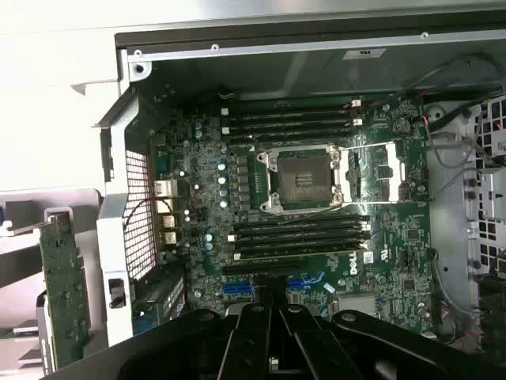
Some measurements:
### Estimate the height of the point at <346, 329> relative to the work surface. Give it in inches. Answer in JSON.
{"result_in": 10.5}

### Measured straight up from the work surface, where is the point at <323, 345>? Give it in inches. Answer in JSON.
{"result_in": 11.1}

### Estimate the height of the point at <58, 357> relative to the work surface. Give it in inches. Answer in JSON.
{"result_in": 2.8}

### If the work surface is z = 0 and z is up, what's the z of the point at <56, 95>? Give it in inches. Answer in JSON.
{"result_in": 0.0}

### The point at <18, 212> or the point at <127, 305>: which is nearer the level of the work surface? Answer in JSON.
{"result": "point at <18, 212>"}

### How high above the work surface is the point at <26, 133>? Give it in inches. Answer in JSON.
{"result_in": 0.0}

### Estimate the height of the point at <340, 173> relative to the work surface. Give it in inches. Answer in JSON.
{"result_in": 0.8}

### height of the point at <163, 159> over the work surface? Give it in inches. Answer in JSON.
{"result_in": 1.0}

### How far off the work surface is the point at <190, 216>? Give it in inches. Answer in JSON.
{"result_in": 0.6}

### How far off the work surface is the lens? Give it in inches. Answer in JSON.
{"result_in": 14.3}

